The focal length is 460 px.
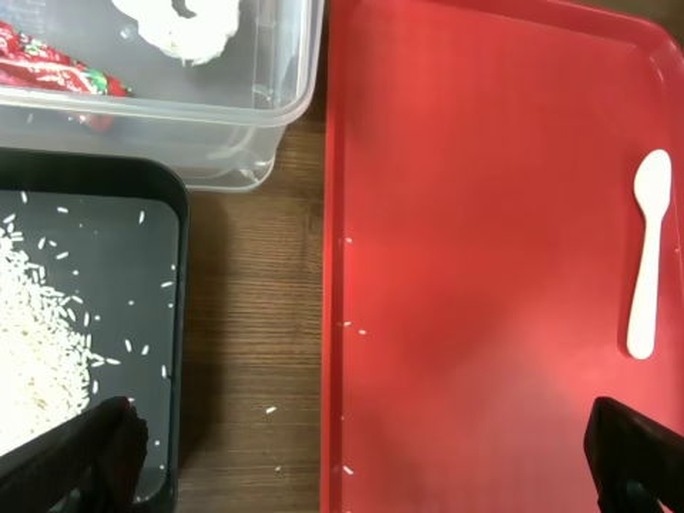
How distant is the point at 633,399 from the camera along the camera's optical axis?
0.32m

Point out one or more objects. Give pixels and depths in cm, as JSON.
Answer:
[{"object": "glossy black rectangular tub", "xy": [137, 244], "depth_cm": 26.7}, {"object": "crumpled white tissue", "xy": [187, 22], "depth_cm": 27.1}]

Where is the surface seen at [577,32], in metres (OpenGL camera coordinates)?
(0.188, 0.179, -0.357)

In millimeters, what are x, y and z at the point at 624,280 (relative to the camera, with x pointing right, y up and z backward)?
(211, -17, -332)

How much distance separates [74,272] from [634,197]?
386 mm

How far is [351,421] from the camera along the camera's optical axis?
0.28 m

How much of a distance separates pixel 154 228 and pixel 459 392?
21.1cm

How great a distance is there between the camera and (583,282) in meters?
0.32

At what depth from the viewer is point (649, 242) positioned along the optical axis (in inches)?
13.01

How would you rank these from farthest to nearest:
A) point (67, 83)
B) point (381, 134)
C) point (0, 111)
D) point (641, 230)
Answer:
point (641, 230) > point (381, 134) > point (67, 83) > point (0, 111)

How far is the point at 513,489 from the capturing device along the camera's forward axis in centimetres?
29.0

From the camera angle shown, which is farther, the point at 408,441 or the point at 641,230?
the point at 641,230

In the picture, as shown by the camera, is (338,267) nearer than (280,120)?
No

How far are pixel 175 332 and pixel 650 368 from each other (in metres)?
0.33

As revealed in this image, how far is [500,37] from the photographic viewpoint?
34.0 centimetres

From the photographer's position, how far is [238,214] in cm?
28.3

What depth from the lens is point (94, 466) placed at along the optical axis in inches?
3.22

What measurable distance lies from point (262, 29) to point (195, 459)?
264 millimetres
